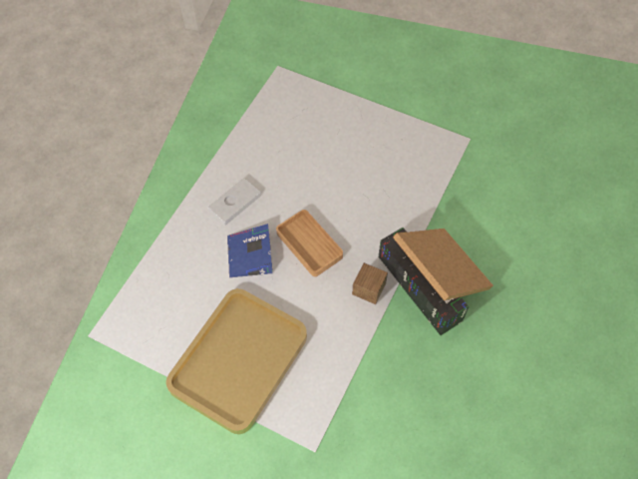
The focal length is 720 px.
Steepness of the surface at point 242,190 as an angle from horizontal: 0 degrees
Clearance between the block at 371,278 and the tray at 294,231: 3 cm
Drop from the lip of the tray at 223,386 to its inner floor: 1 cm
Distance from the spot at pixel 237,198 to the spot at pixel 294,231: 9 cm
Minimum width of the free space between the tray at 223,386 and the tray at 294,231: 7 cm
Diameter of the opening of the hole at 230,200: 2 cm
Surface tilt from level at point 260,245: 20 degrees
